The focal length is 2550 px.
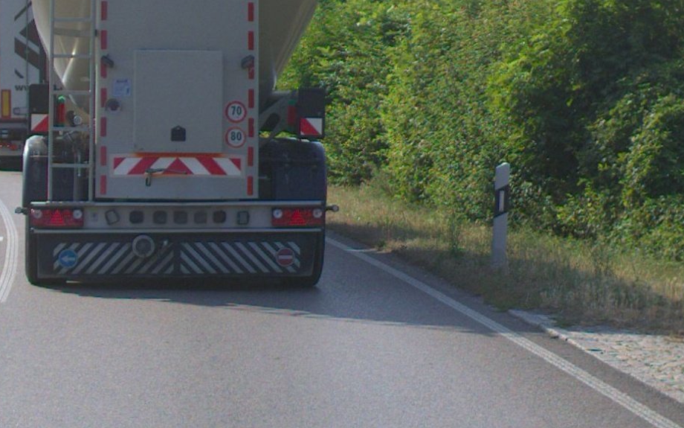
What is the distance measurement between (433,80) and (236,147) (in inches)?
726

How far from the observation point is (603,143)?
29.5 meters

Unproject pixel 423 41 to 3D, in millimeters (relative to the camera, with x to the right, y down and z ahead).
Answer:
(1385, -2909, 43267)

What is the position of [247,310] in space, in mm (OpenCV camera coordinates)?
(-701, 701, 18806)

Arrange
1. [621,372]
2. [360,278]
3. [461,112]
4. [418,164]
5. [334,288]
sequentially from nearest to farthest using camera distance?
[621,372] < [334,288] < [360,278] < [461,112] < [418,164]

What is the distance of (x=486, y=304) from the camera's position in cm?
2054

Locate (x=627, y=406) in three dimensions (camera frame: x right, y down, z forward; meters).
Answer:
(1.51, 1.01, 13.47)

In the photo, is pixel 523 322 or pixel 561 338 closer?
pixel 561 338

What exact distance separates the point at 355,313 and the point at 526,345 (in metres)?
2.51

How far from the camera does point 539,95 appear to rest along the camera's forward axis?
2979 centimetres

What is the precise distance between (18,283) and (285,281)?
7.73 feet

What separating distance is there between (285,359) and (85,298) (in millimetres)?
4709

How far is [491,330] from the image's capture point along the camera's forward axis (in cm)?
1793

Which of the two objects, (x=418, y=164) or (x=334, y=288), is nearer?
(x=334, y=288)

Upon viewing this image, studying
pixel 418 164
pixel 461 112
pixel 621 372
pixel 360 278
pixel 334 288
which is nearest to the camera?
pixel 621 372

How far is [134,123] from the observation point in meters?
20.7

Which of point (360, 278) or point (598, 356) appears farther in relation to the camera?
point (360, 278)

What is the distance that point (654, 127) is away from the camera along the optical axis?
28.6 metres

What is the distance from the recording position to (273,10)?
826 inches

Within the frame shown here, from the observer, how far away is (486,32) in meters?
34.2

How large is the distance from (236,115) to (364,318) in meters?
2.67

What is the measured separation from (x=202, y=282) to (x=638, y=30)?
9.49 metres

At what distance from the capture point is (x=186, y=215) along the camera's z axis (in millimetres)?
20726
